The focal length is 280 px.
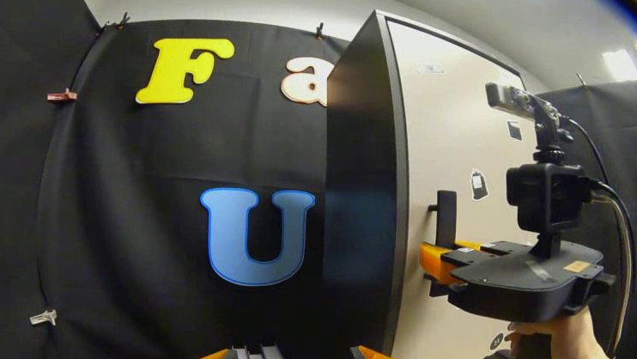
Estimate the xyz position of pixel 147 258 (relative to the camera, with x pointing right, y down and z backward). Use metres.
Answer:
(-0.464, 0.230, -0.610)

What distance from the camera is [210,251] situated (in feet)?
2.221

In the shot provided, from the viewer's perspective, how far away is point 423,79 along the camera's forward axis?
38.9 centimetres

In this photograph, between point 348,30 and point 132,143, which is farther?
point 348,30

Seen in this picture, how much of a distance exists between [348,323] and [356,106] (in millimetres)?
467

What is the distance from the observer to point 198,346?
60.2 centimetres

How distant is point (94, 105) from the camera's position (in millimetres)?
618

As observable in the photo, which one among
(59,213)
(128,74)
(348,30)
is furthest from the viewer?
(348,30)

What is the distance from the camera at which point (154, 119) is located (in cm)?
69.2

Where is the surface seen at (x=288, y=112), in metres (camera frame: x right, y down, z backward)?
(-0.090, -0.249, -0.859)

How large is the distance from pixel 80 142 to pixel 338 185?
2.470ft

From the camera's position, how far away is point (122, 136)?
643mm

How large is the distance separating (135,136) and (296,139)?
0.488 m

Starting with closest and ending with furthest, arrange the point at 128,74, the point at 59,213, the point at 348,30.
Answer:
1. the point at 59,213
2. the point at 128,74
3. the point at 348,30

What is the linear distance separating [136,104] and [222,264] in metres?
0.611

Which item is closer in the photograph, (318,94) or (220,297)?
(220,297)

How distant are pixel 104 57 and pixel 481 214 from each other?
1.161m

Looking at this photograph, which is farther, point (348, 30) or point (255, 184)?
point (348, 30)

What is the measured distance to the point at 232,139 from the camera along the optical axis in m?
0.768

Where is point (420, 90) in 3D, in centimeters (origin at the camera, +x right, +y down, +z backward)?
(15.5, -15.8, -38.2)

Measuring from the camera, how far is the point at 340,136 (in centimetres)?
61.6

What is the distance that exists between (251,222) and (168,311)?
0.381 metres

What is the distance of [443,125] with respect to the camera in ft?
1.243
